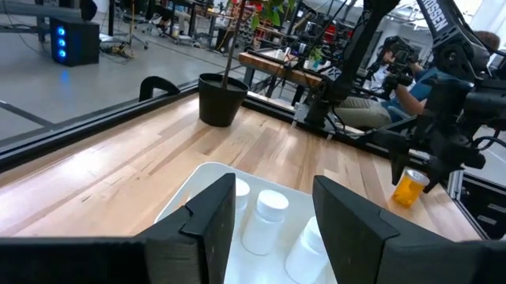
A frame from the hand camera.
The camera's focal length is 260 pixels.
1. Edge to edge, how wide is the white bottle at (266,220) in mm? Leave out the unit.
39
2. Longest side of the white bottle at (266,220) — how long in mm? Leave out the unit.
80
